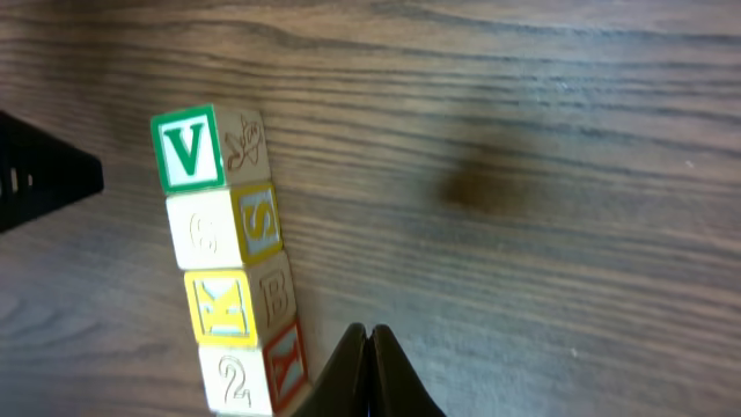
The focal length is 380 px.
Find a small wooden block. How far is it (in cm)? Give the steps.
Pixel: (240, 299)
Edges: (191, 316), (293, 293)
Apparent span = √((293 - 191)² + (316 - 293)²) = 105 px
Physical span ≈ 4.0 cm
Depth = focal length · physical span / apparent span = 380 · 4.0 / 105 = 14.5 cm
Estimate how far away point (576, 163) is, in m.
0.125
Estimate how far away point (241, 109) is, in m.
0.147
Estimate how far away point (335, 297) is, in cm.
16.1
